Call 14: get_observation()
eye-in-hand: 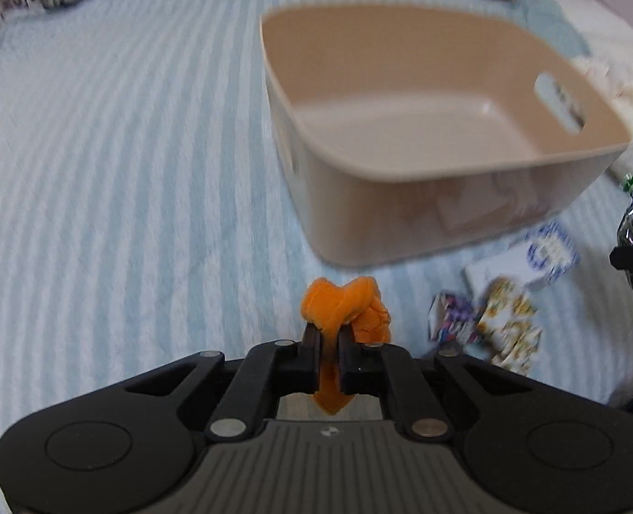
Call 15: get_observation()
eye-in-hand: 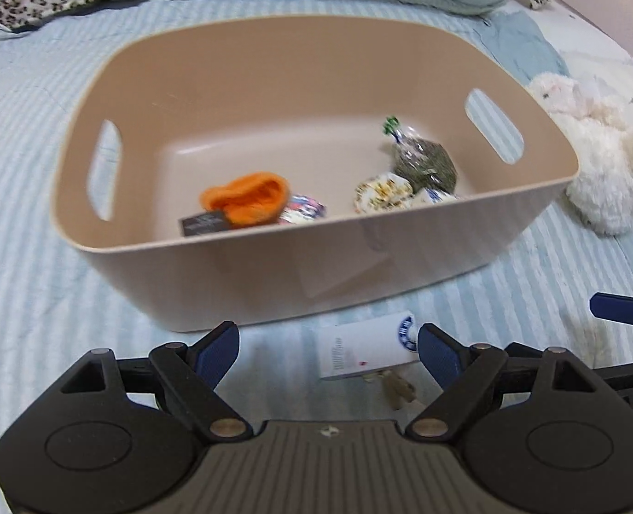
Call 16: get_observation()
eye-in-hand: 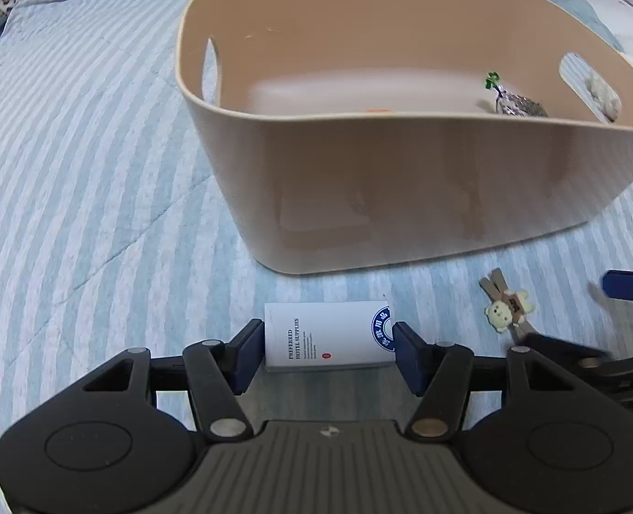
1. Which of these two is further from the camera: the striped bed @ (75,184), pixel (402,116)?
striped bed @ (75,184)
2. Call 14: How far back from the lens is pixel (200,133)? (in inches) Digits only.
11.3
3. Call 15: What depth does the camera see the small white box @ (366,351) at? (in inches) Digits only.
7.3
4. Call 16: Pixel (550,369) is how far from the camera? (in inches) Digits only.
2.9
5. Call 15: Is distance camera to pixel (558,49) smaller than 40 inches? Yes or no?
yes
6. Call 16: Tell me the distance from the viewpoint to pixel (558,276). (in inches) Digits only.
7.5
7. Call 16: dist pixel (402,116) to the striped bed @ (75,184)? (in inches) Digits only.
9.2
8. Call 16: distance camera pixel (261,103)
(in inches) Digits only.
9.9
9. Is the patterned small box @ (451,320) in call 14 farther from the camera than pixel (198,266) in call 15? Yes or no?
yes
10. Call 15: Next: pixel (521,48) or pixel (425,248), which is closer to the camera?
pixel (425,248)
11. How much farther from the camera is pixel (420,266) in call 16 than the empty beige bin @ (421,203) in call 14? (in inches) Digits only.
1.0
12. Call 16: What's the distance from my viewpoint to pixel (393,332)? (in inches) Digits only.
5.5
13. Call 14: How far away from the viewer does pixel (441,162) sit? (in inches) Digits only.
11.8
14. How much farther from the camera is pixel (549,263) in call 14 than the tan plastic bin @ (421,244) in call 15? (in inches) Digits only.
3.0
